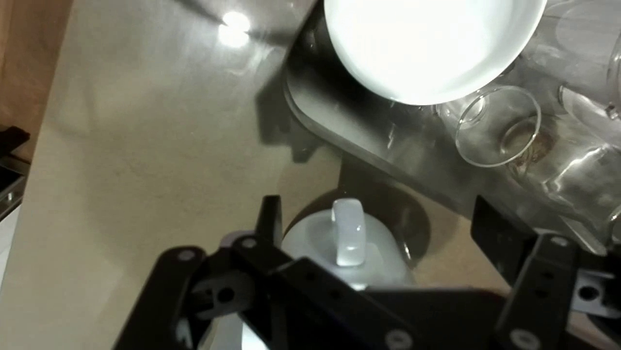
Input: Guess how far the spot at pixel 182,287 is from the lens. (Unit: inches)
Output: 3.7 inches
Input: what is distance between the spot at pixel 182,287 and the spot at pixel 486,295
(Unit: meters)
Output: 0.080 meters
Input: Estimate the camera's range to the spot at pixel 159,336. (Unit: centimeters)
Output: 7.9 centimeters
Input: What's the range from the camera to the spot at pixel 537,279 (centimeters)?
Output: 9.0 centimeters
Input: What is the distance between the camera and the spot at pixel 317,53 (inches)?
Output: 11.9 inches
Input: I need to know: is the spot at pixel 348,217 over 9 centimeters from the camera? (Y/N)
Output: Y
